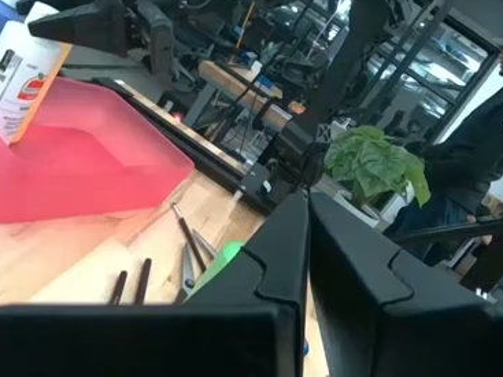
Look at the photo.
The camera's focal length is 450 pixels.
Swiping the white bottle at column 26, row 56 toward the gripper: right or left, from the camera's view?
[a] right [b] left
[a]
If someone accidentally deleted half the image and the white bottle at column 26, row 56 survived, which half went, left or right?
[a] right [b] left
[a]
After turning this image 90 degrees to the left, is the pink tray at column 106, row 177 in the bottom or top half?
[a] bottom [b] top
[a]
